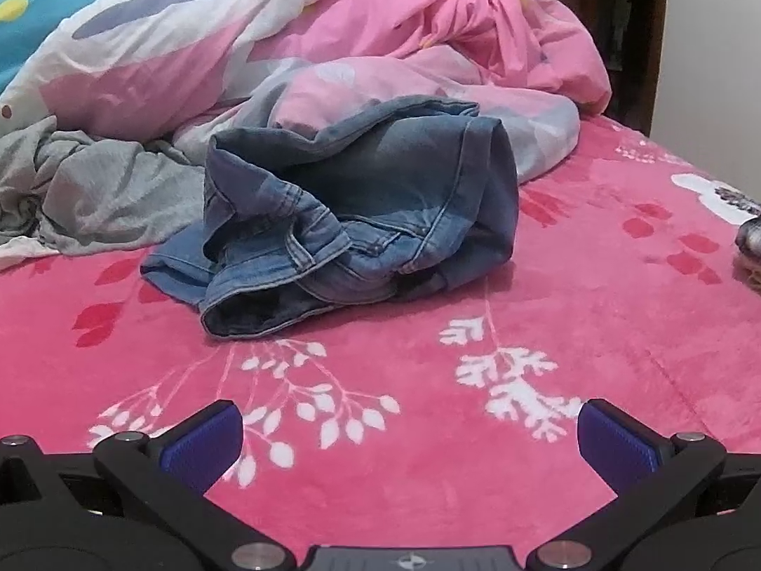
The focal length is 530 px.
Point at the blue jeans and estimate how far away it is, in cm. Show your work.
Position in the image: (399, 202)
Edge pixels: (309, 138), (349, 304)
Span in the image = sqrt((349 - 309)**2 + (304 - 138)**2) = 171 px
Real span ~ 13.8 cm
Depth = focal length * real span / span in the image = 530 * 13.8 / 171 = 42.8 cm
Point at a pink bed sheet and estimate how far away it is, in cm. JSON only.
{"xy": [422, 424], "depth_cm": 32.5}
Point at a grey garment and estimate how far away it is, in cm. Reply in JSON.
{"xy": [67, 189], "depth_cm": 52.2}
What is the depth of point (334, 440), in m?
0.315
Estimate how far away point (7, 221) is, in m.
0.527
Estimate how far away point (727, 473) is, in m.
0.076
